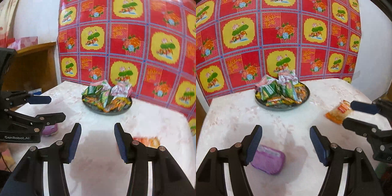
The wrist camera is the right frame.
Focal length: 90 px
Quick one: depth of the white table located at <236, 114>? 22.2 cm.
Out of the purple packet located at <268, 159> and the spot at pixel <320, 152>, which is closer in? The spot at pixel <320, 152>.
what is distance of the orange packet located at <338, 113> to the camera 22.3 cm.
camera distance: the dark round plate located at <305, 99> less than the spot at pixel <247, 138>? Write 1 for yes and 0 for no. 0
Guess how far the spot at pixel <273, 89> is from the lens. 23.5 cm.
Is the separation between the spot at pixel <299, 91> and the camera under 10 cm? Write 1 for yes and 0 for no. 0
